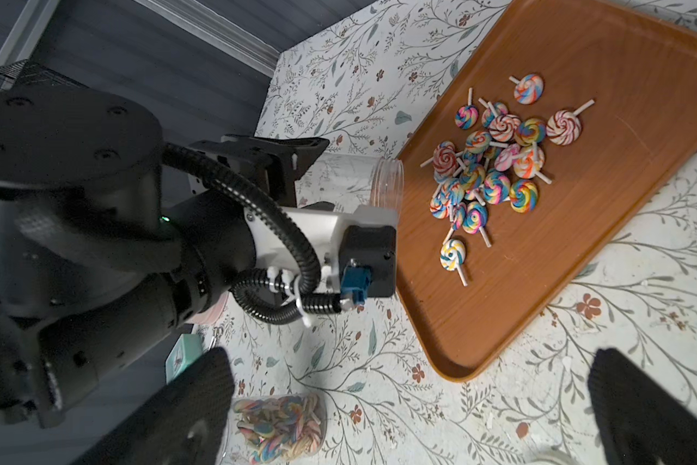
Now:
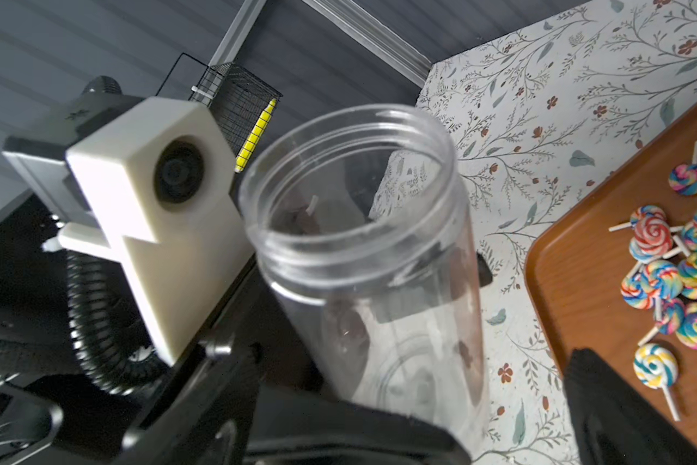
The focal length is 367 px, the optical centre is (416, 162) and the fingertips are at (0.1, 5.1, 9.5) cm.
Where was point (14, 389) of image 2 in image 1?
out of view
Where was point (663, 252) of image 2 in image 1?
[452, 172]
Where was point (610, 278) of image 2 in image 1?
[424, 203]
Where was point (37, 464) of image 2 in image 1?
out of view
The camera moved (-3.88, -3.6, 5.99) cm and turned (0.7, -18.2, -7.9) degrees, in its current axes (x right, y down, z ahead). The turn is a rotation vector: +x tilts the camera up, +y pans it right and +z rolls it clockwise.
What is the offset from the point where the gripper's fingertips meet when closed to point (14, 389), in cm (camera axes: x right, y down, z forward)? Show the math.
In image 1: out of view, so can't triangulate
Depth ≈ 14.3 cm
Right of the camera ≈ -15.7 cm
Down from the camera ≈ 8.3 cm
Offset = (right, down, depth) − fingertips = (-15.7, 8.3, 14.3) − (0.1, 5.1, 9.5) = (-15.8, 3.2, 4.8) cm
Between the fingers? no
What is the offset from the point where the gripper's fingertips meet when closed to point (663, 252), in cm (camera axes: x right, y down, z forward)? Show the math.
In image 1: (452, 172)
Lens distortion: small
Without the rotation = (452, 172) rotated by (-0.7, 18.2, 7.9) degrees = (575, 191)
Parallax in x = 575 − 663 = -88 px
Pixels from centre = 575 − 416 = 159 px
Depth = (focal length × move right − pixels from centre × move ahead) ÷ parallax = (367 × (-3.88) − 159 × 5.99) ÷ (-88) = (-1423.96 − 952.41) ÷ (-88) = -2376.37 ÷ (-88) = 27.0 cm
Right of the camera ≈ 18.3 cm
Down from the camera ≈ 6.2 cm
Offset = (right, down, depth) − fingertips = (18.3, 6.2, 27.0) − (0.1, 5.1, 9.5) = (18.2, 1.1, 17.5) cm
Between the fingers? no
